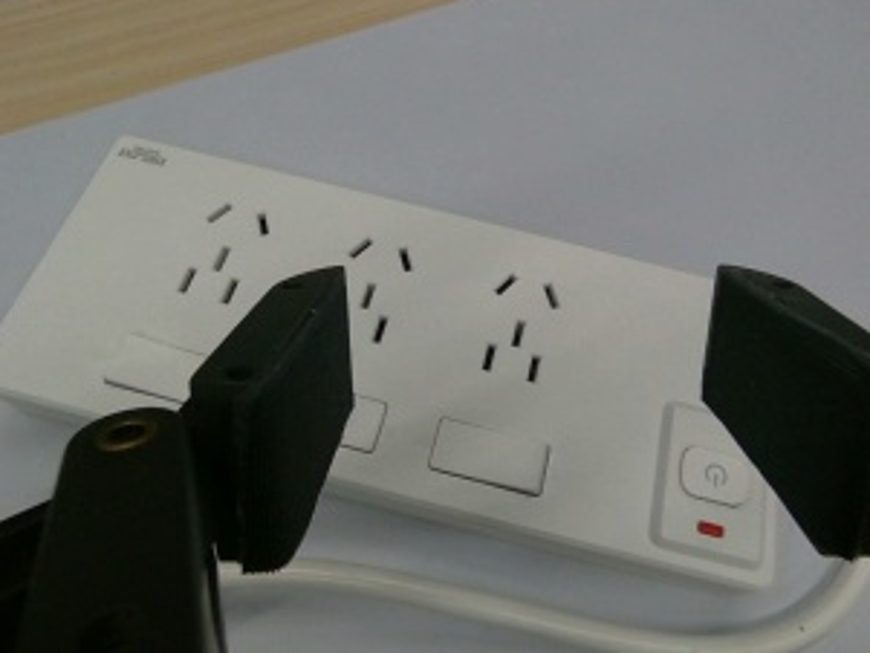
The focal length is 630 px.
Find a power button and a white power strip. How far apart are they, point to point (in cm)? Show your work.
Power button: pixel (715, 475), depth ≈ 16.3 cm
White power strip: pixel (533, 431), depth ≈ 16.6 cm
Gap in the image plane ≈ 4.8 cm
Depth gap = 16.6 - 16.3 = 0.3 cm
Straight-line distance = sqrt(gap in the image plane^2 + depth gap^2) = sqrt(4.8^2 + 0.3^2) = 4.8 cm
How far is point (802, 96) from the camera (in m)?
0.256
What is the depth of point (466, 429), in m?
0.164
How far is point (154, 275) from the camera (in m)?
0.176
